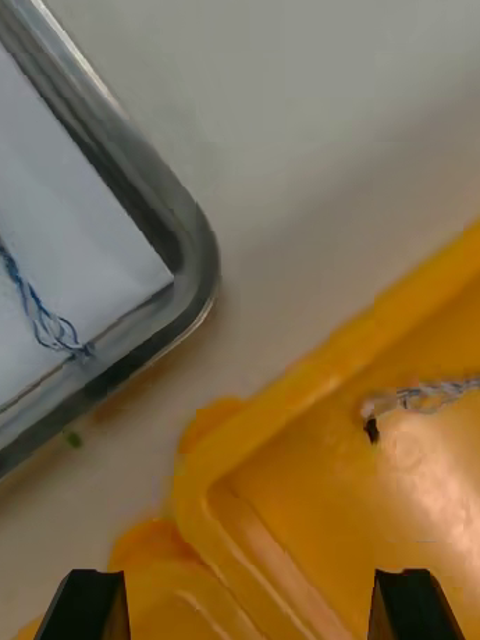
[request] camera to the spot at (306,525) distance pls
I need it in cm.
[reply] Approximately 29 centimetres
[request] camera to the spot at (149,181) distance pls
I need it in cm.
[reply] Approximately 26 centimetres
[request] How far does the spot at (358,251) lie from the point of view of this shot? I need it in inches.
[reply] Approximately 11 inches
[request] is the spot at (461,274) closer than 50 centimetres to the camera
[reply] Yes
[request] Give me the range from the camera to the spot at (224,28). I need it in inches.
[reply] Approximately 10 inches
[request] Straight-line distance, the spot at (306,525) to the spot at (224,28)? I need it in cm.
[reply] Approximately 26 centimetres
